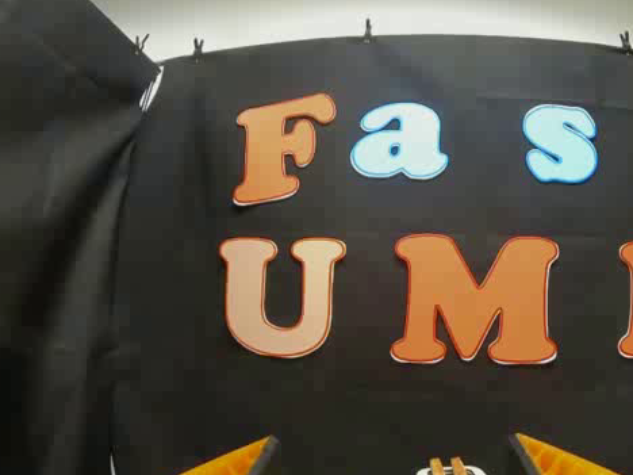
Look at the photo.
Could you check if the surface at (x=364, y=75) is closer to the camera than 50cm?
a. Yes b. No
b.

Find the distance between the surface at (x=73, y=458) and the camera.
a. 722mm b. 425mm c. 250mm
a.

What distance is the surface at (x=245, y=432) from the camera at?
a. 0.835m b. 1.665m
a.

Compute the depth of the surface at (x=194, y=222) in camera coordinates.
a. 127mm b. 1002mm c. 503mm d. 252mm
b.

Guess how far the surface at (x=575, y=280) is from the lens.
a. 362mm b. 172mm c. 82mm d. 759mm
d.

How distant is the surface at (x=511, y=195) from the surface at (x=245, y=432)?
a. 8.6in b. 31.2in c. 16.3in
b.

